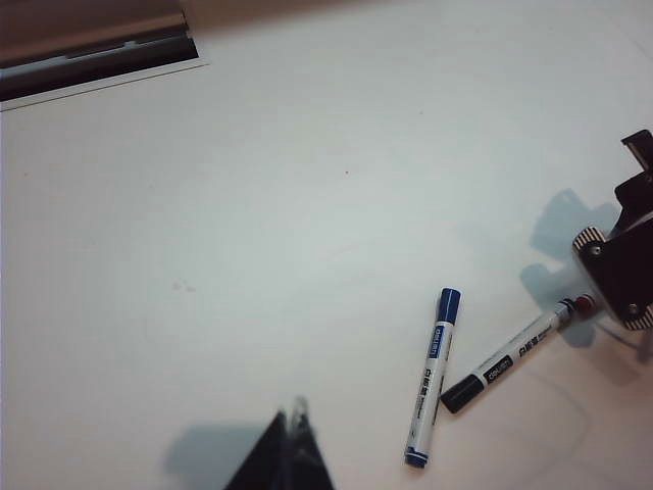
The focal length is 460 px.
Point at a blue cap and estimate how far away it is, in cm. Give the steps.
Pixel: (450, 298)
Endpoints: (445, 321), (452, 289)
Size in pixels = sqrt((452 - 445)^2 + (321 - 289)^2) = 33 px
Real size: about 2.9 cm
Distance from the camera = focal length * real size / size in pixels = 460 * 2.9 / 33 = 40.4 cm
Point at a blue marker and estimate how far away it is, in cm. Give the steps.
Pixel: (418, 446)
Endpoints: (414, 465), (449, 289)
Size in pixels = sqrt((449 - 414)^2 + (465 - 289)^2) = 179 px
Real size: about 14.3 cm
Distance from the camera = focal length * real size / size in pixels = 460 * 14.3 / 179 = 36.7 cm
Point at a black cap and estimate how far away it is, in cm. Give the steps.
Pixel: (459, 395)
Endpoints: (445, 406), (478, 378)
Size in pixels = sqrt((478 - 445)^2 + (406 - 378)^2) = 43 px
Real size: about 3.4 cm
Distance from the camera = focal length * real size / size in pixels = 460 * 3.4 / 43 = 36.4 cm
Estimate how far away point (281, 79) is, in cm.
53.6
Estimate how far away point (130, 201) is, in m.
0.450
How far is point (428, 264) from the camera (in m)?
0.426
